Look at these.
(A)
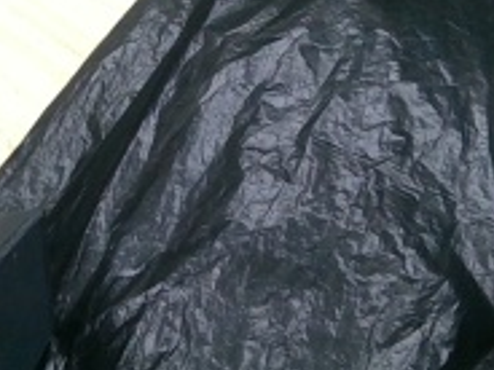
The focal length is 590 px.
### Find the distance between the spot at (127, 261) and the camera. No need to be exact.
108 millimetres.

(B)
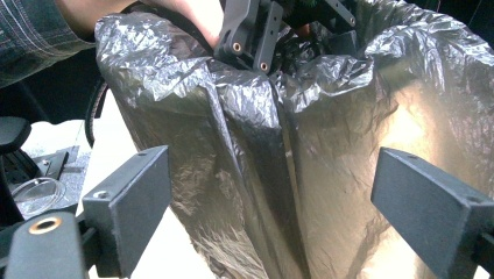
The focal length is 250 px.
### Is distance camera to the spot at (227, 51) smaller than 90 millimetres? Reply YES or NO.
NO.

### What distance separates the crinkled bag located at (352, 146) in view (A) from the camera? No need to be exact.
122 millimetres.

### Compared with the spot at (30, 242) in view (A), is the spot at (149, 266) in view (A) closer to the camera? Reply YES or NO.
NO.

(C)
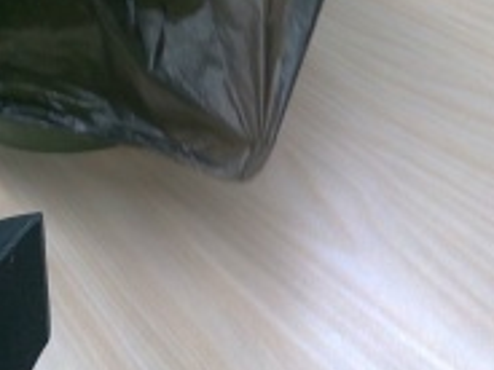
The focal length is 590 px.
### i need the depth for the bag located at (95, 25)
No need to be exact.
189 millimetres.

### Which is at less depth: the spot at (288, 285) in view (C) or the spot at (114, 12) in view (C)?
The spot at (114, 12) in view (C).

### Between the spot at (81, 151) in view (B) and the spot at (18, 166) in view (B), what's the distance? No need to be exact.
272 millimetres.

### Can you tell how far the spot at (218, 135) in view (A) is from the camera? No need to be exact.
122 millimetres.

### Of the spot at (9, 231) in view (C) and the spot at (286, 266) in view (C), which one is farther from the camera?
The spot at (286, 266) in view (C).

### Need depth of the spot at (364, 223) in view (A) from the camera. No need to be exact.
114 millimetres.

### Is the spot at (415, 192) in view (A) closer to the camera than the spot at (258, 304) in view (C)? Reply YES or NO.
YES.

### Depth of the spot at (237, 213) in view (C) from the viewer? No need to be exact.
265 millimetres.

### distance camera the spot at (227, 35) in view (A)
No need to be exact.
136 millimetres.

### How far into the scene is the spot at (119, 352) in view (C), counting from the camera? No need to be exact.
216 millimetres.

